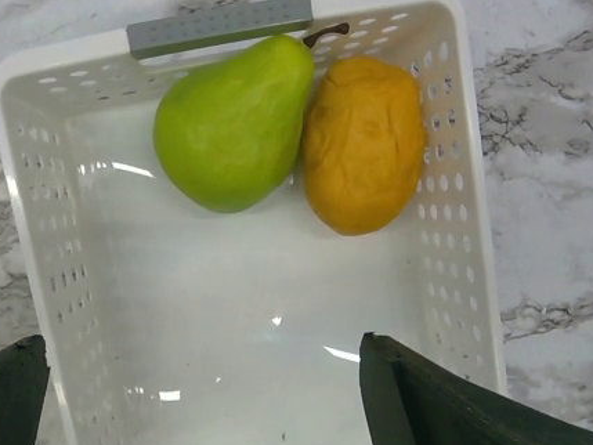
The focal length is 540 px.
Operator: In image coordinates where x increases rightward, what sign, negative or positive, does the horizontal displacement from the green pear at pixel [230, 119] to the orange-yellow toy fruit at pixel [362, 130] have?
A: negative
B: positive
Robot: B
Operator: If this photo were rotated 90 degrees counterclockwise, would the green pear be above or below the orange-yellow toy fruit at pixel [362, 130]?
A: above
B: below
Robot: B
